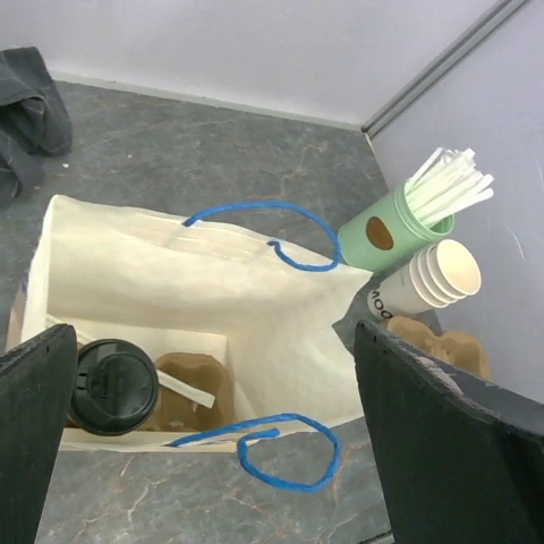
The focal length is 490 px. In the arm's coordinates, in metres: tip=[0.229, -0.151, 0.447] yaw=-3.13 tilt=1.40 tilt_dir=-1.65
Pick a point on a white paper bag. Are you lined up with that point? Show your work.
White paper bag: at (167, 286)
Where the gripper would land if lowered straight down: (21, 476)
Error right in the picture: about 0.086 m
Error up in the picture: about 0.160 m
Picture right, in the arm's axes = (cos(yaw), sin(yaw)) = (cos(-3.13), sin(-3.13)) = (-1.000, -0.012)
Picture up, in the arm's axes = (-sin(yaw), cos(yaw)) = (0.012, -1.000)
Move = error right * picture right + error up * picture up = 0.086 * (-1.000, -0.012) + 0.160 * (0.012, -1.000) = (-0.084, -0.161) m
New position = tip + move = (0.229, -0.151) + (-0.084, -0.161) = (0.145, -0.312) m
Distance to move = sqrt((-0.084)^2 + (-0.161)^2) = 0.182 m
Lined up (within 0.02 m)? 0.182 >= 0.02, so no
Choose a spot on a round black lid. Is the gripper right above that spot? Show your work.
Round black lid: at (117, 382)
Where the gripper would land if lowered straight down: (21, 476)
Error right in the picture: about 0.054 m
Error up in the picture: about 0.069 m
Picture right, in the arm's axes = (cos(yaw), sin(yaw)) = (cos(-3.13), sin(-3.13)) = (-1.000, -0.012)
Picture up, in the arm's axes = (-sin(yaw), cos(yaw)) = (0.012, -1.000)
Move = error right * picture right + error up * picture up = 0.054 * (-1.000, -0.012) + 0.069 * (0.012, -1.000) = (-0.053, -0.070) m
New position = tip + move = (0.229, -0.151) + (-0.053, -0.070) = (0.176, -0.221) m
Distance to move = sqrt((-0.053)^2 + (-0.070)^2) = 0.088 m
Lined up (within 0.02 m)? 0.088 >= 0.02, so no
